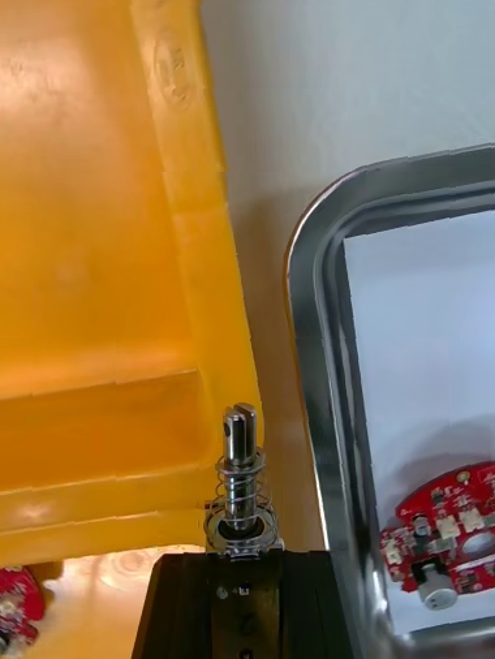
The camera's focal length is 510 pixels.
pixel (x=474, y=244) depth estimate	21 cm
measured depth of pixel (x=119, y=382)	22 cm
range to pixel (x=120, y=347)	22 cm
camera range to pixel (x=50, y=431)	19 cm
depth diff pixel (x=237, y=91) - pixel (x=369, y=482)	-5 cm
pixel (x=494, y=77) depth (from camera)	19 cm
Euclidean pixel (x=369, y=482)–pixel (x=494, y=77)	18 cm
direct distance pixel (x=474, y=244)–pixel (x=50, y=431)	18 cm
